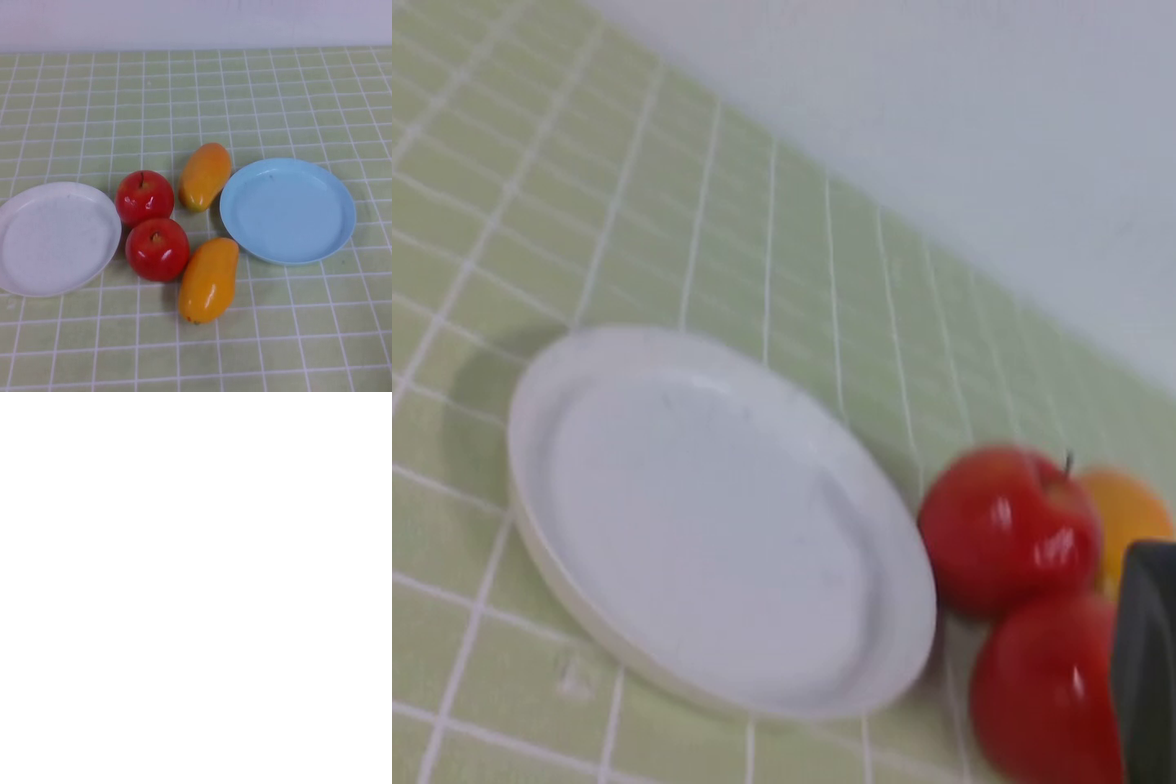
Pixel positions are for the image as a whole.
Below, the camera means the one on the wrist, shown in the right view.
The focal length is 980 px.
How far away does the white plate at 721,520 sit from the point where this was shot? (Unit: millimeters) 382
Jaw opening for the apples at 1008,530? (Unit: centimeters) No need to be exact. 7
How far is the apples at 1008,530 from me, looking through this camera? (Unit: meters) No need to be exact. 0.40
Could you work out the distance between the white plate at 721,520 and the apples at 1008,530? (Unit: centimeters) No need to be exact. 12
